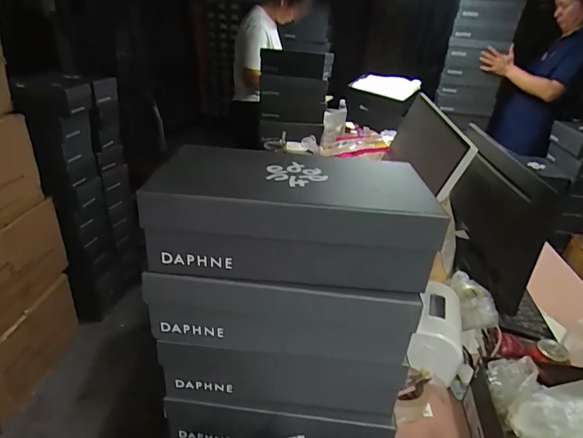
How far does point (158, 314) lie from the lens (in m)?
0.44

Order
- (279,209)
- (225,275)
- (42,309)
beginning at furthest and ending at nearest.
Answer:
(42,309), (225,275), (279,209)

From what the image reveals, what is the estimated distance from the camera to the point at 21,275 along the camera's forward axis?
49.85 inches

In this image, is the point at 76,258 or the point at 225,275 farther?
the point at 76,258

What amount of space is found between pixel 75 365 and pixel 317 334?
1.58m

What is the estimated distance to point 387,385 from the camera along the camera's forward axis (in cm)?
47.6

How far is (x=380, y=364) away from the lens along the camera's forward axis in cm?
45.9

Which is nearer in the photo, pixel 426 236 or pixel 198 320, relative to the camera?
pixel 426 236

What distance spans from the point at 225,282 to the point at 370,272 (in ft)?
0.50

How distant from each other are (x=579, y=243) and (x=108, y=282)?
6.987 feet

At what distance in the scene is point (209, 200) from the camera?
0.37m

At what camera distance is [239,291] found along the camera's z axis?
419 millimetres

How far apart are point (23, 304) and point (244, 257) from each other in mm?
1247

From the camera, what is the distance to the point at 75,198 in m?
1.42

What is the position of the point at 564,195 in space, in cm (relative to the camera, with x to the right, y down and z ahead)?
(125.2, -10.5, 178.8)

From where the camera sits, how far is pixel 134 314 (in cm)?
184.0

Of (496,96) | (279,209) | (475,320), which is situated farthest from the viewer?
(496,96)

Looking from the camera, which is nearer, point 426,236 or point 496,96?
point 426,236

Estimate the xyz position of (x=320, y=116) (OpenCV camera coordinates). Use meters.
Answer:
(0.144, -0.498, 1.901)

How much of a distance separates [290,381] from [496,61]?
2.36 m

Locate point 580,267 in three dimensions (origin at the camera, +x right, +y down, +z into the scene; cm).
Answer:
(125.6, 21.0, 169.8)

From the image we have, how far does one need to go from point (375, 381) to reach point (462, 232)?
726 millimetres

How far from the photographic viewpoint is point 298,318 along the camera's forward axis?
1.425 feet
